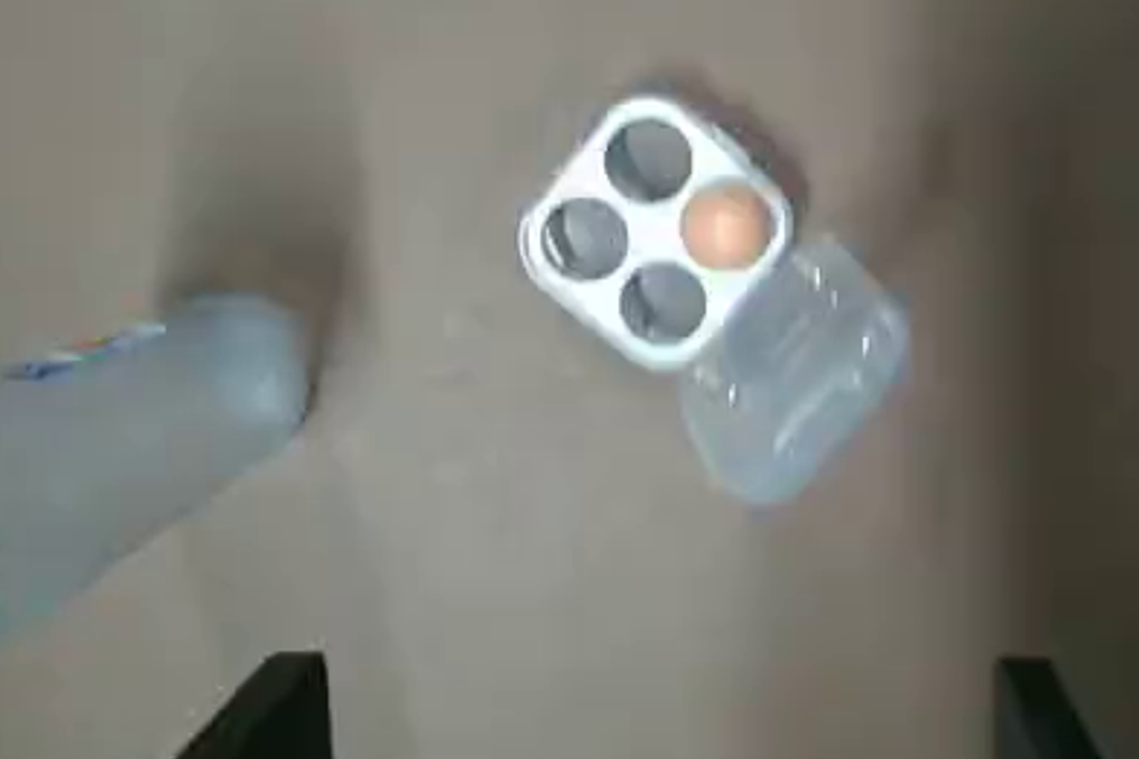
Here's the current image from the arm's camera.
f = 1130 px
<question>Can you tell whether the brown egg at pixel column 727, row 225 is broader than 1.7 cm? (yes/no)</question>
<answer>yes</answer>
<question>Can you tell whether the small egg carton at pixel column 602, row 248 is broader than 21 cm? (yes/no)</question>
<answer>no</answer>
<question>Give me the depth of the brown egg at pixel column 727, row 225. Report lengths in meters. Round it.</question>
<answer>It's about 0.49 m away.</answer>
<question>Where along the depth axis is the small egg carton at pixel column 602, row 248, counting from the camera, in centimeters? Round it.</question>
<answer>Depth: 53 cm.</answer>
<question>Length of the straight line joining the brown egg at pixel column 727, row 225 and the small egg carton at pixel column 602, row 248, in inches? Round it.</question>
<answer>Close to 3 in.</answer>
